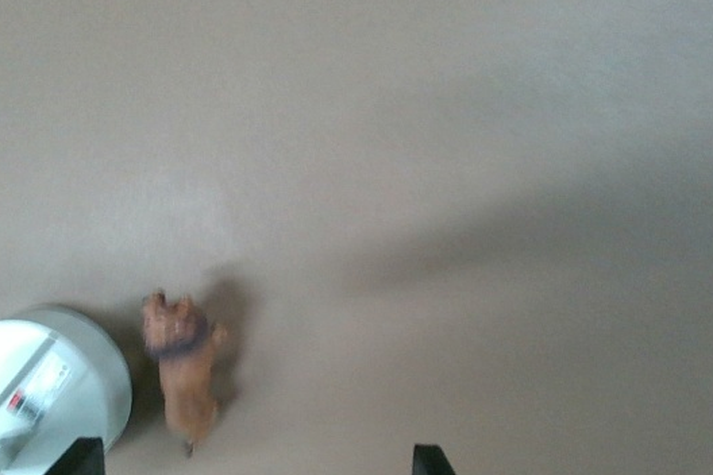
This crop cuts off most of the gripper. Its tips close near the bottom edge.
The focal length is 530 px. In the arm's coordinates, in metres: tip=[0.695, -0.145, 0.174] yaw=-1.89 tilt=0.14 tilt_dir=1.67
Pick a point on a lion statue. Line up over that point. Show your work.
Lion statue: pixel (185, 365)
Spot straight below the gripper: (310, 332)
Gap right in the image ≈ -0.064 m
Gap up in the image ≈ -0.004 m
Image right, in the arm's axes = (cos(yaw), sin(yaw)) = (cos(-1.89), sin(-1.89)) = (-0.314, -0.949)
Image up, in the arm's axes = (-sin(yaw), cos(yaw)) = (0.949, -0.314)
Move = gap right × image right + gap up × image up = -0.064 × (-0.314, -0.949) + (-0.004) × (0.949, -0.314) = (0.016, 0.062) m
New position = tip + move = (0.695, -0.145) + (0.016, 0.062) = (0.711, -0.083) m
Length of the move = √(0.016² + 0.062²) = 0.064 m
Lined up already (within 0.02 m)? 0.064 ≥ 0.02, so no
